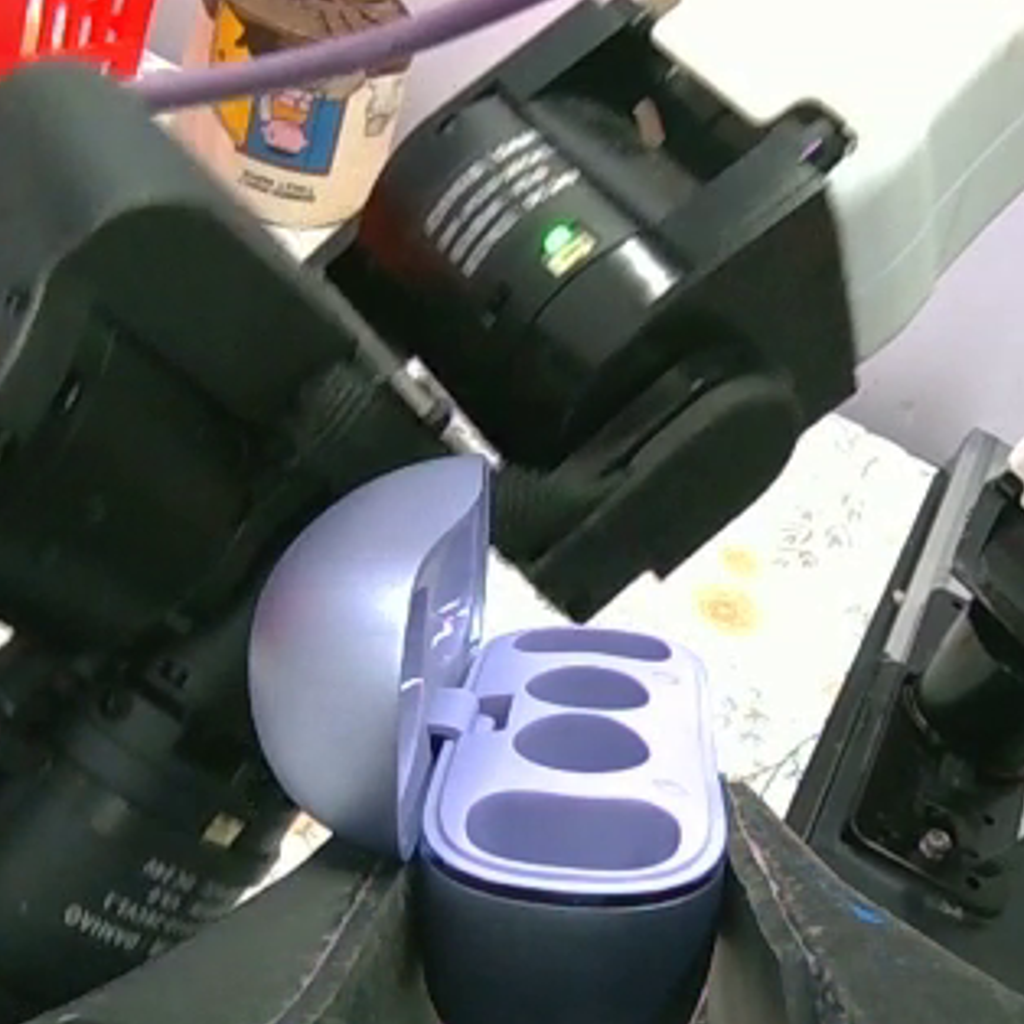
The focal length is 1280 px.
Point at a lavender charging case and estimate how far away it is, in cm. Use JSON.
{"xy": [529, 768], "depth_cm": 11.8}
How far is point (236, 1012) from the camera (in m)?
0.08
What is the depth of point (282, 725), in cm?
10.6
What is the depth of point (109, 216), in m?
0.14
